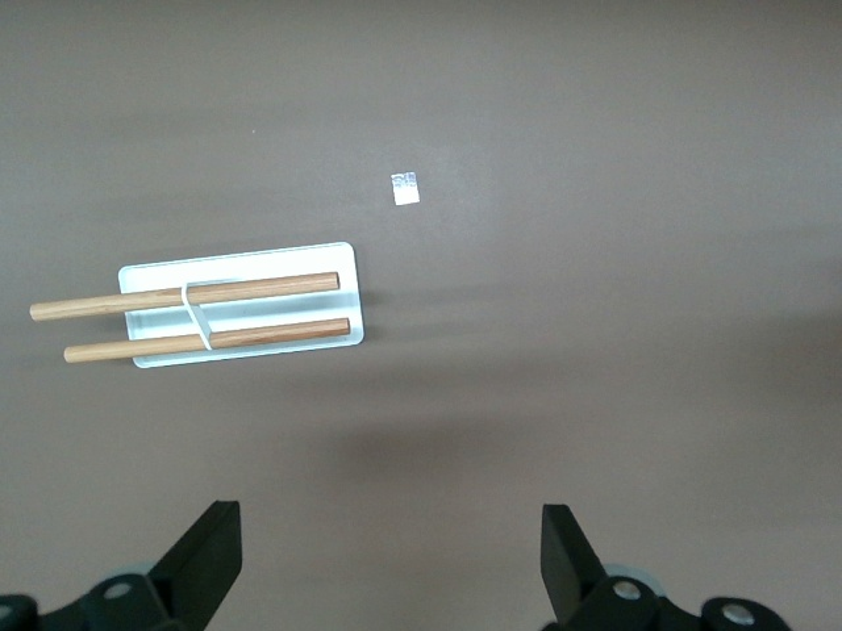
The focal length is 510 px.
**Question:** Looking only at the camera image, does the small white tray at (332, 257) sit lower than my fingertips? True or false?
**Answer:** false

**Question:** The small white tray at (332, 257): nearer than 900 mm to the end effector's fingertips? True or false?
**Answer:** true

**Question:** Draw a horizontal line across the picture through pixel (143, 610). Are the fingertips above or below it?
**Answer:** above

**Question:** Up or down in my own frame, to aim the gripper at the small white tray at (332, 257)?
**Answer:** up

